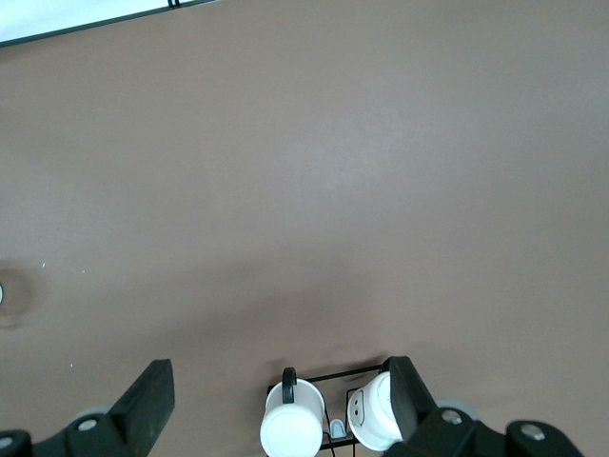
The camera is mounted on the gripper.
In 3D, how far are the fingertips from the cup at 290,428?
Answer: 15.8 in.
